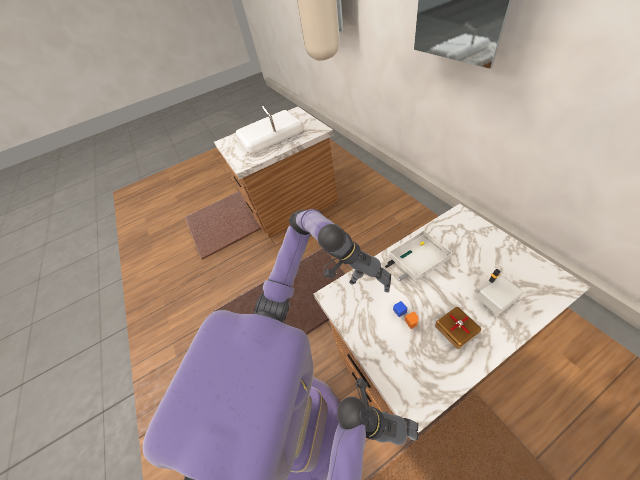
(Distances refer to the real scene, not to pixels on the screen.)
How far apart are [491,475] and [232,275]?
86.24 inches

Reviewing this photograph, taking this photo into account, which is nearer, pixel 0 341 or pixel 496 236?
pixel 496 236

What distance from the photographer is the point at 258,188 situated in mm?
2323

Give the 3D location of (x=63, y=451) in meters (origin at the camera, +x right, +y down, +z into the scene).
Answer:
(-1.689, 1.393, 1.819)

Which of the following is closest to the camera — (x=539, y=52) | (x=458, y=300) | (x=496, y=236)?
(x=458, y=300)

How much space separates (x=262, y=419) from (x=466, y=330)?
77.0 cm

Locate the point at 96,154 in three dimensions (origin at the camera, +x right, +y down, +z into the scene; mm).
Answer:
(-3742, -1432, 4625)

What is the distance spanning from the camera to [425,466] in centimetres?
146.5

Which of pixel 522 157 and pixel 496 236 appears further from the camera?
pixel 522 157

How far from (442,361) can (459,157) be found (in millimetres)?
1954

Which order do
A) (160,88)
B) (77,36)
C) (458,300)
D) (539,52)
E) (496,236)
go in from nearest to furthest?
1. (458,300)
2. (496,236)
3. (539,52)
4. (77,36)
5. (160,88)

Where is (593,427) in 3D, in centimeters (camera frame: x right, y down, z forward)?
(146.9, 100.7, 148.3)

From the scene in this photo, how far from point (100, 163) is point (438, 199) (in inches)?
197.52

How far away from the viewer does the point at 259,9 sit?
14.155 feet

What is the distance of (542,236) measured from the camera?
2.104 m

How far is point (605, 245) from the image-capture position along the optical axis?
1.764 m

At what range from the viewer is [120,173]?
408.6 cm

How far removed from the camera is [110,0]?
491.7cm

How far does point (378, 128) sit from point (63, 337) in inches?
145.12

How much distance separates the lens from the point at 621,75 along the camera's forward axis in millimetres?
1344

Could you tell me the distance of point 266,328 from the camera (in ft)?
2.692

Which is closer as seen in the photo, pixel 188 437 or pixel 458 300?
pixel 188 437

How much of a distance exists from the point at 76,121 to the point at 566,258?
812.7 cm
